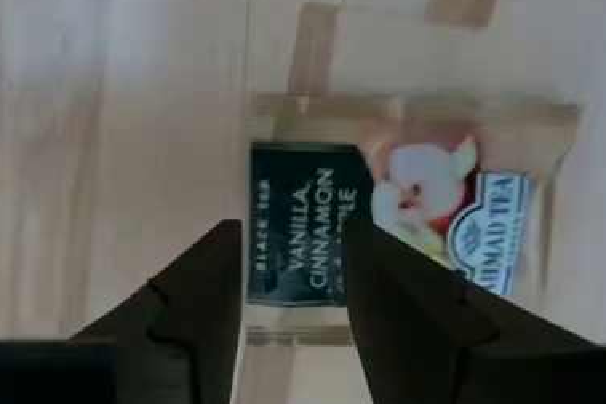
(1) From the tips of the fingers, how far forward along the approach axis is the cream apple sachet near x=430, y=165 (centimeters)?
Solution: Roughly 2.1 centimeters.
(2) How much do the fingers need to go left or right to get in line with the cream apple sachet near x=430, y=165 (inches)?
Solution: 1.3 inches to the right.
